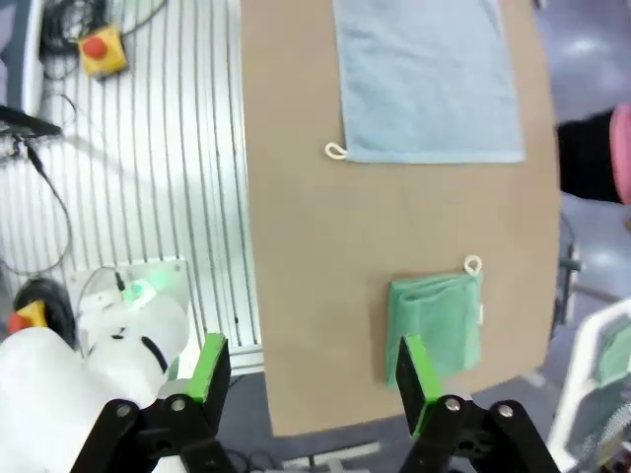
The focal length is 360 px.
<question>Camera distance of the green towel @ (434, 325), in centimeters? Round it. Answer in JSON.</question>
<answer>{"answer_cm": 54}</answer>
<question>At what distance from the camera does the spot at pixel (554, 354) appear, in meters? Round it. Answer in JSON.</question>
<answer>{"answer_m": 1.81}</answer>
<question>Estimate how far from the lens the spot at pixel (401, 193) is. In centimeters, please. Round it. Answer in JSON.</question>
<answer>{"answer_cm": 53}</answer>
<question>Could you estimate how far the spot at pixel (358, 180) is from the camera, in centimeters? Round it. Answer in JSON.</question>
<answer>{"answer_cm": 51}</answer>
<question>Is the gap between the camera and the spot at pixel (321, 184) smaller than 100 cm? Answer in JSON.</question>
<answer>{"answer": true}</answer>
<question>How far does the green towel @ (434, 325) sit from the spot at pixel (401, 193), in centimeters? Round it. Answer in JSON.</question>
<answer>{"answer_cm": 22}</answer>
